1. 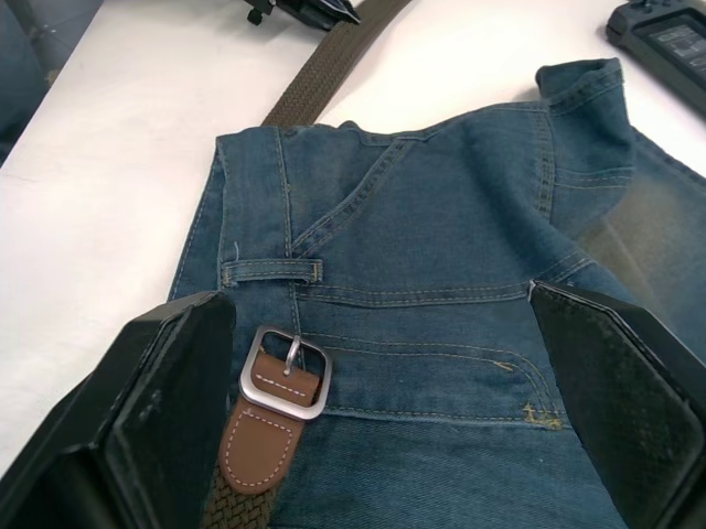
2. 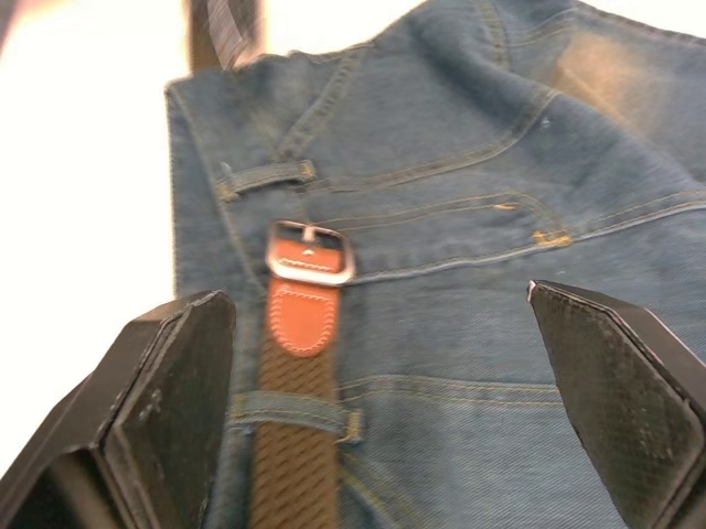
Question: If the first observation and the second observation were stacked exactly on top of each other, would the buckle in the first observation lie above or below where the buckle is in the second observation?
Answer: below

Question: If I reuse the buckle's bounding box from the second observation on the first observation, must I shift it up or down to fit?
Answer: down

